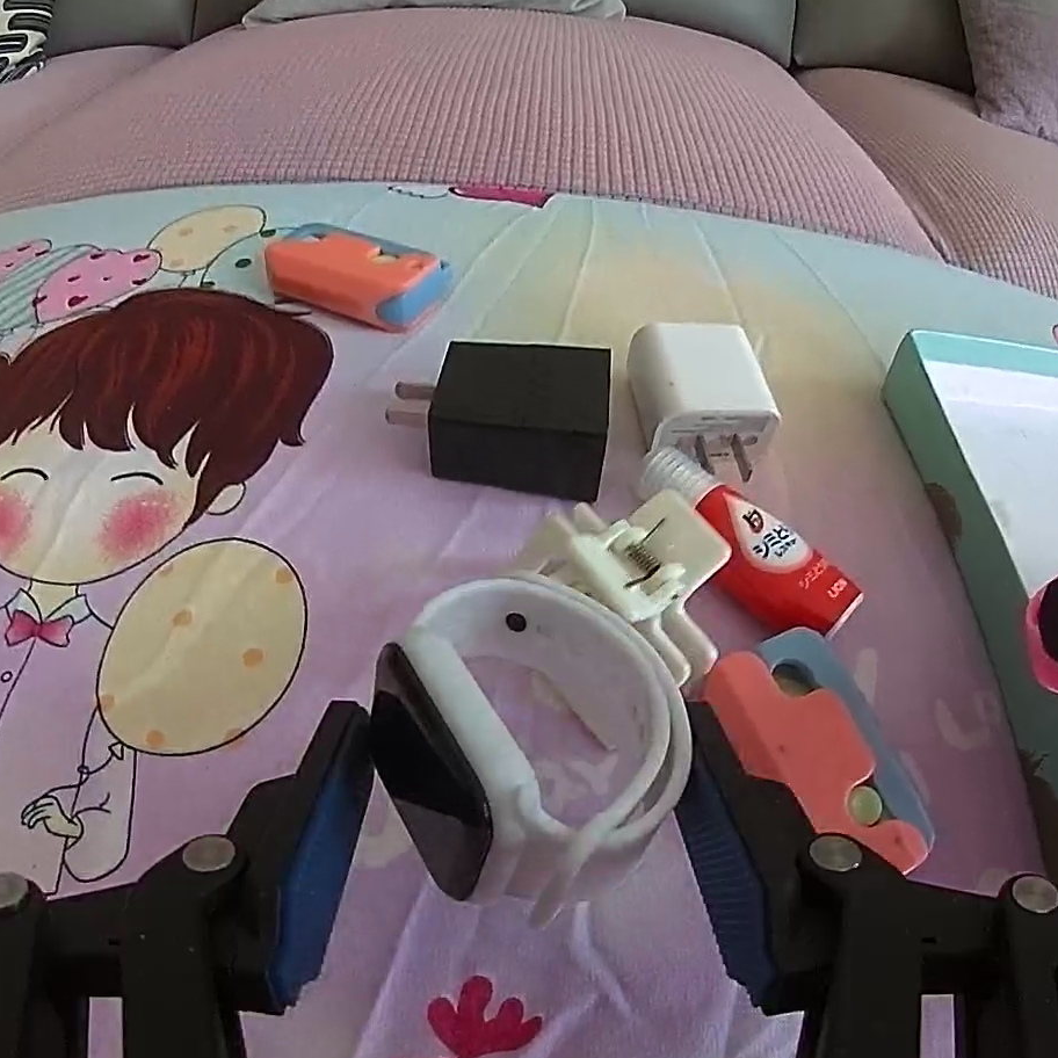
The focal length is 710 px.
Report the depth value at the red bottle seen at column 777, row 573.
18.1 cm

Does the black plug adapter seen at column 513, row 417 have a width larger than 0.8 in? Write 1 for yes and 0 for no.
1

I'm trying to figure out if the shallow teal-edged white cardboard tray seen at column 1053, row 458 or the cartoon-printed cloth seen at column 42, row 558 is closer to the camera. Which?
The cartoon-printed cloth

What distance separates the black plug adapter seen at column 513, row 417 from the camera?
19.6 cm

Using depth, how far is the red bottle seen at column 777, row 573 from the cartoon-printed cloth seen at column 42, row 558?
22.0 cm

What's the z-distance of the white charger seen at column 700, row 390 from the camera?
21.2 cm

